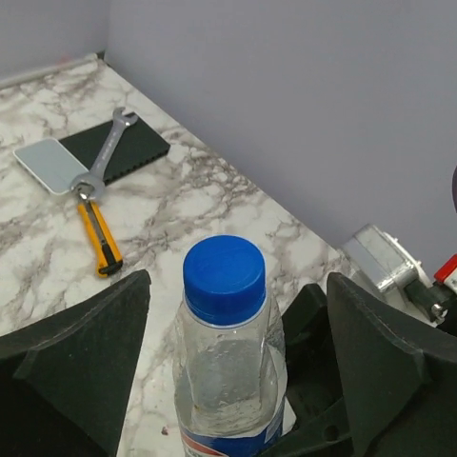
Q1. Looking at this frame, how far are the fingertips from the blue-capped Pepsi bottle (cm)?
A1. 4.2

